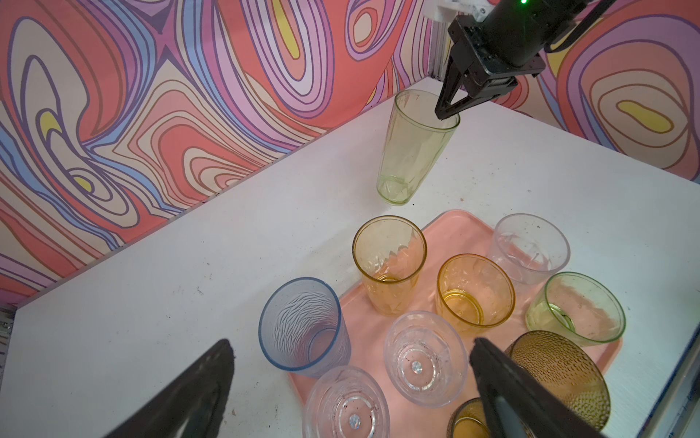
From the viewpoint of this photo, pixel column 190, row 305 is 42.2 centimetres away.
From the viewpoint of this photo, pixel column 615, row 394 is 28.1 centimetres away.
From the viewpoint of this photo, pixel column 500, row 121 is 59.8 centimetres away.
From the viewpoint of this photo, pixel column 303, row 240 is 47.3 centimetres away.
From the viewpoint of this photo, pixel column 269, row 307 is 25.4 centimetres away.
From the viewpoint of this photo, pixel column 543, row 174 is 48.3 centimetres away.
The depth of pixel column 463, row 322 is 26.6 centimetres.
The segment joining pixel column 303, row 240 and pixel column 269, row 307 has a length of 22.3 centimetres.
